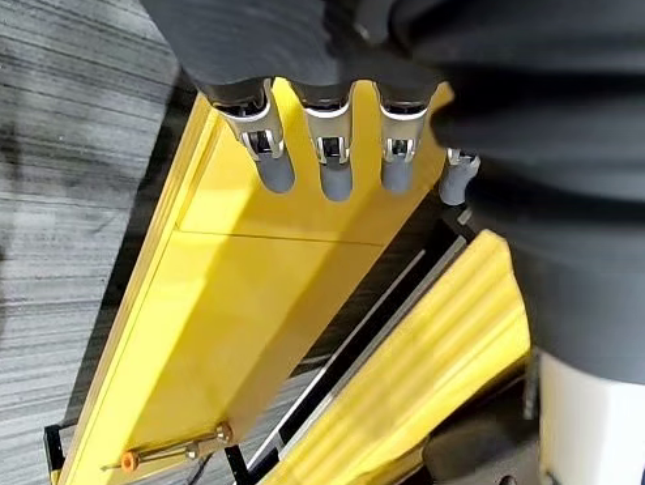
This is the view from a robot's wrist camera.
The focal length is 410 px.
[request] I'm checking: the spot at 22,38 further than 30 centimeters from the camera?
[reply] yep
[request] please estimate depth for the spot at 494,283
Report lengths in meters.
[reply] 0.212
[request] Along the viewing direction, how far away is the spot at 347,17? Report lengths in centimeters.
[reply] 7.1
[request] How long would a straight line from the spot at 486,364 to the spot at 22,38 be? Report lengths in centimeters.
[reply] 59.5
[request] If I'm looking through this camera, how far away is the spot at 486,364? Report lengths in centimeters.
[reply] 23.7
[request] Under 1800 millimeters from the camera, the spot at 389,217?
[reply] yep
